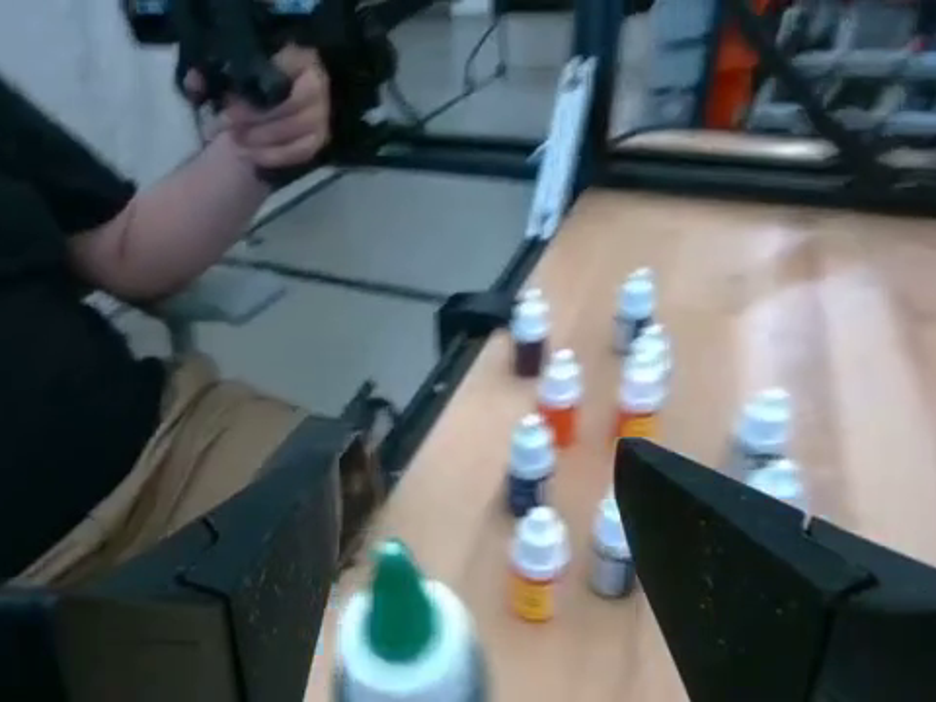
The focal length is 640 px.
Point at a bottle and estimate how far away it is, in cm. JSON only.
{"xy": [410, 660], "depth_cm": 12.2}
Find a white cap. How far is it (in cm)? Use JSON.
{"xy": [541, 539], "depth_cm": 21.5}
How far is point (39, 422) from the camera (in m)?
0.523
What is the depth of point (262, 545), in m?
0.068
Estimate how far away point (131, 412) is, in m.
0.615
